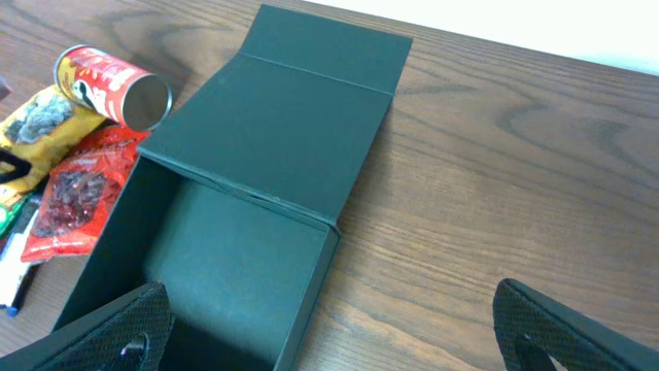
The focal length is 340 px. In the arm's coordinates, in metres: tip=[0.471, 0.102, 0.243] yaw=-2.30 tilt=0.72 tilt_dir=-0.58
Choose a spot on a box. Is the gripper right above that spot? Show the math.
Box: at (220, 231)
Spot straight below the gripper: (359, 287)
Offset right in the picture ≈ -0.150 m
Offset up in the picture ≈ 0.057 m
Picture right, in the arm's axes = (cos(yaw), sin(yaw)) = (cos(-2.30), sin(-2.30)) = (-0.666, -0.746)
Picture up, in the arm's axes = (-sin(yaw), cos(yaw)) = (0.746, -0.666)
Move = offset right × picture right + offset up × picture up = -0.150 × (-0.666, -0.746) + 0.057 × (0.746, -0.666) = (0.142, 0.074) m
Goal = tip + move = (0.471, 0.102) + (0.142, 0.074) = (0.613, 0.176) m
Distance to move = √(0.142² + 0.074²) = 0.160 m
Lined up (within 0.02 m)? 0.160 ≥ 0.02, so no
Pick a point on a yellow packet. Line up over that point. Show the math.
Yellow packet: at (46, 127)
Spot straight below the gripper: (359, 287)
Offset right in the picture ≈ -0.354 m
Offset up in the picture ≈ 0.171 m
Picture right, in the arm's axes = (cos(yaw), sin(yaw)) = (cos(-2.30), sin(-2.30)) = (-0.666, -0.746)
Picture up, in the arm's axes = (-sin(yaw), cos(yaw)) = (0.746, -0.666)
Move = offset right × picture right + offset up × picture up = -0.354 × (-0.666, -0.746) + 0.171 × (0.746, -0.666) = (0.363, 0.150) m
Goal = tip + move = (0.471, 0.102) + (0.363, 0.150) = (0.834, 0.252) m
Distance to move = √(0.363² + 0.150²) = 0.393 m
Lined up before moving (within 0.02 m)? 0.393 ≥ 0.02, so no
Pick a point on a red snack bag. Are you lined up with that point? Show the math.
Red snack bag: at (90, 175)
Spot straight below the gripper: (359, 287)
Offset right in the picture ≈ -0.288 m
Offset up in the picture ≈ 0.112 m
Picture right, in the arm's axes = (cos(yaw), sin(yaw)) = (cos(-2.30), sin(-2.30)) = (-0.666, -0.746)
Picture up, in the arm's axes = (-sin(yaw), cos(yaw)) = (0.746, -0.666)
Move = offset right × picture right + offset up × picture up = -0.288 × (-0.666, -0.746) + 0.112 × (0.746, -0.666) = (0.275, 0.140) m
Goal = tip + move = (0.471, 0.102) + (0.275, 0.140) = (0.746, 0.242) m
Distance to move = √(0.275² + 0.140²) = 0.309 m
Lined up (within 0.02 m)? 0.309 ≥ 0.02, so no
